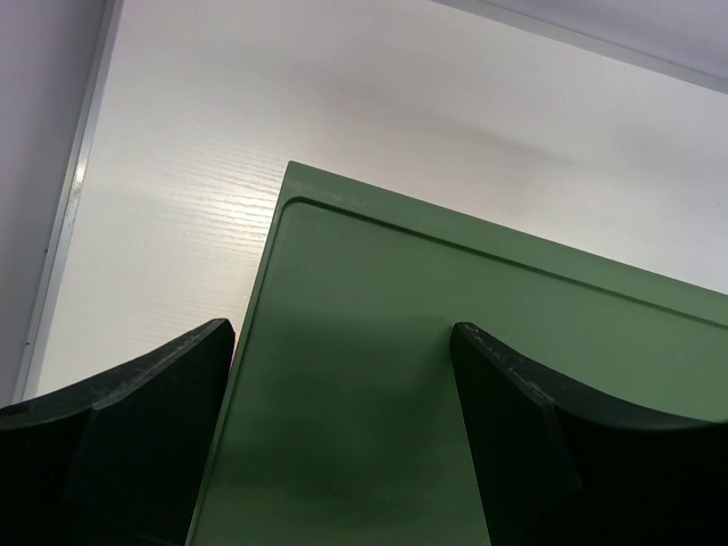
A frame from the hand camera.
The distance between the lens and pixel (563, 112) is 40.9 cm.
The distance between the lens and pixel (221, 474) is 13.3 cm.
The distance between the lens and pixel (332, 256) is 13.9 cm.
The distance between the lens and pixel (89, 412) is 7.2 cm.
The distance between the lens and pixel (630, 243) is 41.6 cm.
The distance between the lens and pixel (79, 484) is 6.9 cm.
